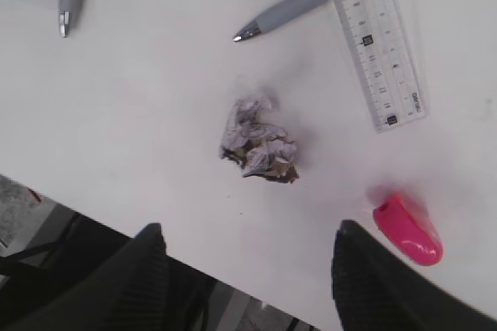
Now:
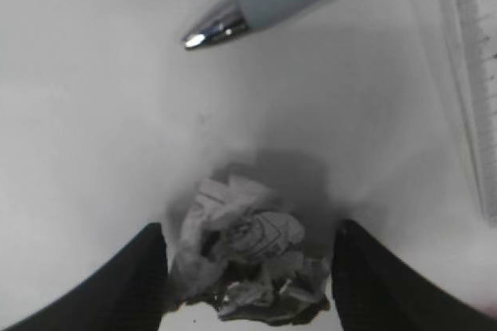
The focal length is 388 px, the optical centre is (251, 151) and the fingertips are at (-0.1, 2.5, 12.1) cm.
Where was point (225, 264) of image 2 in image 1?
[246, 140]
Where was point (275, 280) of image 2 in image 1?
[270, 154]
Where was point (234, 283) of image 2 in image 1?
[250, 150]
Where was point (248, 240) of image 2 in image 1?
[258, 132]
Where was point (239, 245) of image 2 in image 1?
[253, 133]
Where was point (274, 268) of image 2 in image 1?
[270, 147]
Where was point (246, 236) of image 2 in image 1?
[257, 130]
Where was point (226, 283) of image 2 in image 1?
[246, 152]
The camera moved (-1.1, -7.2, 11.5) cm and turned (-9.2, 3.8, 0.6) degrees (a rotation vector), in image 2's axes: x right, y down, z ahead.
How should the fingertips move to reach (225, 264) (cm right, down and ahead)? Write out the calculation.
In image 1: (246, 140)
Lens distortion: small
With the camera's turn undone = (246, 140) rotated by (9.2, -3.8, -0.6) degrees = (219, 77)
Parallax in y = 77 − 264 = -187 px
Pixels from centre = 77 − 151 = -74 px
Depth = (focal length × move down − pixels from centre × move ahead) ÷ parallax = (388 × (-7.2) − (-74) × 11.5) ÷ (-187) = (-2793.6 − (-851)) ÷ (-187) = -1942.6 ÷ (-187) = 10.4 cm
Right of the camera = (x − centre x) × depth ÷ focal length = (225 − 251) × 10.4 ÷ 388 = -0.7 cm
Down from the camera = (y − centre y) × depth ÷ focal length = (264 − 151) × 10.4 ÷ 388 = 3.0 cm
Offset = (right, down, depth) − fingertips = (-0.7, 3.0, 10.4) − (-0.1, 2.5, 12.1) = (-0.6, 0.5, -1.7) cm
Between the fingers? yes
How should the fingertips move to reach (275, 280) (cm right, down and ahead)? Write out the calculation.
In image 1: (270, 154)
Lens distortion: small
With the camera's turn undone = (270, 154) rotated by (9.2, -3.8, -0.6) degrees = (244, 91)
Parallax in y = 91 − 280 = -189 px
Pixels from centre = 91 − 151 = -60 px
Depth = (focal length × move down − pixels from centre × move ahead) ÷ parallax = (388 × (-7.2) − (-60) × 11.5) ÷ (-189) = (-2793.6 − (-690)) ÷ (-189) = -2103.6 ÷ (-189) = 11.1 cm
Right of the camera = (x − centre x) × depth ÷ focal length = (275 − 251) × 11.1 ÷ 388 = 0.7 cm
Down from the camera = (y − centre y) × depth ÷ focal length = (280 − 151) × 11.1 ÷ 388 = 3.7 cm
Offset = (right, down, depth) − fingertips = (0.7, 3.7, 11.1) − (-0.1, 2.5, 12.1) = (0.8, 1.2, -1.0) cm
Between the fingers? yes
